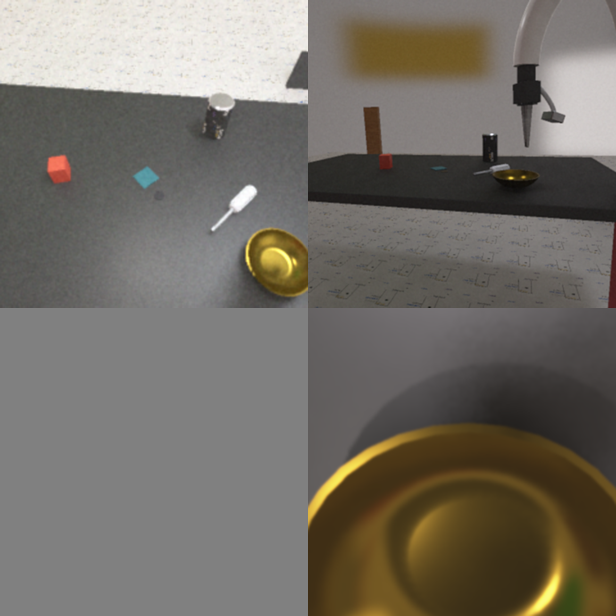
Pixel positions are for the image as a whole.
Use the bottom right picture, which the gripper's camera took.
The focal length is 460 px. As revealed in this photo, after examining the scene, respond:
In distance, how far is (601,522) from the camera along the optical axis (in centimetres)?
17.0

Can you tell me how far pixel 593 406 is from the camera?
175 mm

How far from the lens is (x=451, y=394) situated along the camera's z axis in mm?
177

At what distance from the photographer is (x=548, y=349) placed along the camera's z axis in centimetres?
16.9

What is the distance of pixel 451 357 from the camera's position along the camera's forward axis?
17.2 centimetres

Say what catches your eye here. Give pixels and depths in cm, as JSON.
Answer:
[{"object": "bowl", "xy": [472, 571], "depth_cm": 19.7}]
